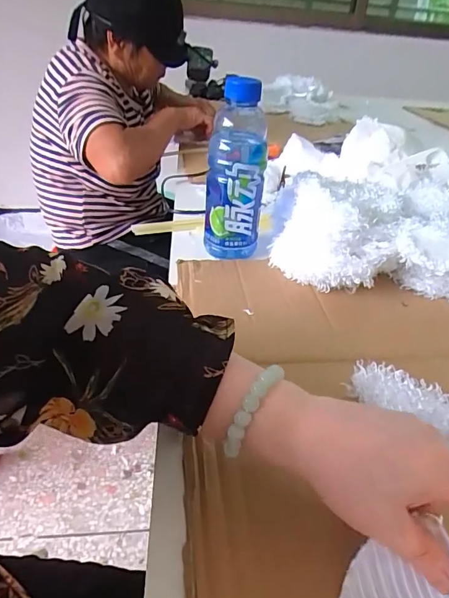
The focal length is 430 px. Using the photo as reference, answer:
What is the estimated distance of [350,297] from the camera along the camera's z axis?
0.505 m

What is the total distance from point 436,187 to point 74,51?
0.792 meters

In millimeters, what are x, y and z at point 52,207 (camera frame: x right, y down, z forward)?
(-410, -219, 1031)

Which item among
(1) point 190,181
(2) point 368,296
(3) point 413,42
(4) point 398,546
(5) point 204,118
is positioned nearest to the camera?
(4) point 398,546

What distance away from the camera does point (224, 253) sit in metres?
0.564

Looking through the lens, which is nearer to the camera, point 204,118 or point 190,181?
point 190,181

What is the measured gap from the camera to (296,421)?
0.243 m

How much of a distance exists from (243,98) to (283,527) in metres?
0.424

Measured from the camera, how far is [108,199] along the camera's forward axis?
0.995m

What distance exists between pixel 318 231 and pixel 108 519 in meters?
0.931

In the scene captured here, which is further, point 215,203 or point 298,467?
point 215,203

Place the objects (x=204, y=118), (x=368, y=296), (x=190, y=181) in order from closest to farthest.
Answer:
(x=368, y=296) < (x=190, y=181) < (x=204, y=118)

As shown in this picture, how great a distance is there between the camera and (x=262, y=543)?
271 millimetres

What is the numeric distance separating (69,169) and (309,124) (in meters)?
0.780

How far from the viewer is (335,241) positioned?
474 millimetres

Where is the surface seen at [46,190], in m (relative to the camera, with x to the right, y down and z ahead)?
(-0.417, -0.255, 1.010)

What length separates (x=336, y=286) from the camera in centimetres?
49.2

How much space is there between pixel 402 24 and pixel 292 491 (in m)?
2.793

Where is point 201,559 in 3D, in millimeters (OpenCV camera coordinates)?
(-14, 158, 259)

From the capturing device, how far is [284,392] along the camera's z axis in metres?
0.258

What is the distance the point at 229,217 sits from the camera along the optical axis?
0.527 m
